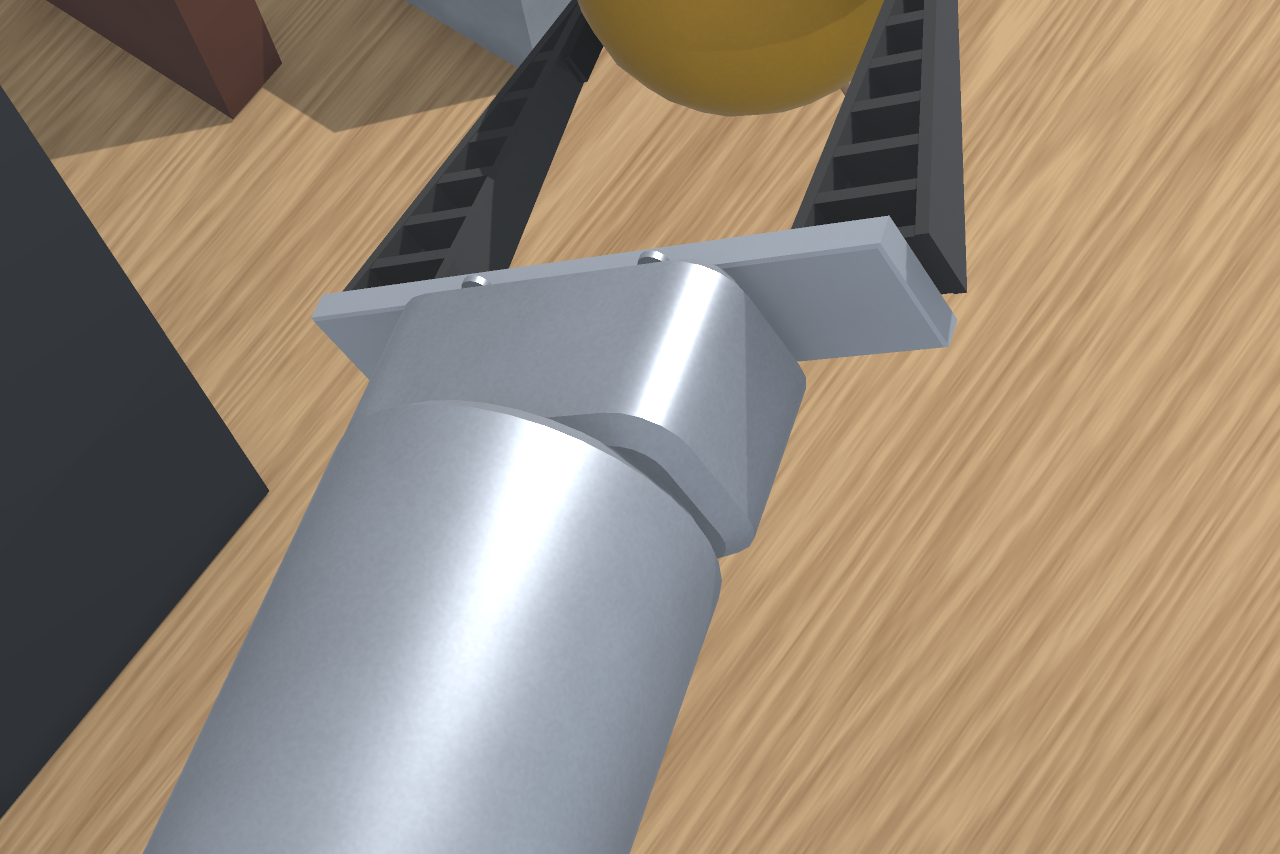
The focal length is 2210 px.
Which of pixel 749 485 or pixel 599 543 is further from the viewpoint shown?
pixel 749 485

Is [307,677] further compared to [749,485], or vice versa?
[749,485]

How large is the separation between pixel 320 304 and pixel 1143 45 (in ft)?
4.13

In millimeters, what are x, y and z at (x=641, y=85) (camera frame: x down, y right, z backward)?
(-240, 1, -1554)

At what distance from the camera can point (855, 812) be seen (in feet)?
4.41

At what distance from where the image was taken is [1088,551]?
4.581 ft

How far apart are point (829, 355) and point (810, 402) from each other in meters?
1.13

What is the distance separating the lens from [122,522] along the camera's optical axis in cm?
130.6

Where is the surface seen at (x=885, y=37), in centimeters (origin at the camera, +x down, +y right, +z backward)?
(-6.1, 3.8, -34.5)

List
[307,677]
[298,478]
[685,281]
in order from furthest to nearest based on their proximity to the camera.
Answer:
[298,478]
[685,281]
[307,677]

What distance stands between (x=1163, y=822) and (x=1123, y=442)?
0.810 feet

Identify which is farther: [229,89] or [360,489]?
[229,89]

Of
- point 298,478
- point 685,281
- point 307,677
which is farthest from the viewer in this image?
point 298,478

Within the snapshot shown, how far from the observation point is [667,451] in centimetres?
30.1

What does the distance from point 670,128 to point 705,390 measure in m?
1.25

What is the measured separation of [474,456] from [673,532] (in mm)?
29

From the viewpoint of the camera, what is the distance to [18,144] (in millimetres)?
1021

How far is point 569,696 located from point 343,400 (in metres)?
1.21

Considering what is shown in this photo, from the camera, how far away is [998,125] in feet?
4.98

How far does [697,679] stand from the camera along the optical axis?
138.5 centimetres

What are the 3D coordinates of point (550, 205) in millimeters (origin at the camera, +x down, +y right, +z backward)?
(-153, -62, -1524)

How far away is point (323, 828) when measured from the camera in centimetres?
26.5

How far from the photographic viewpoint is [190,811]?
27.6cm
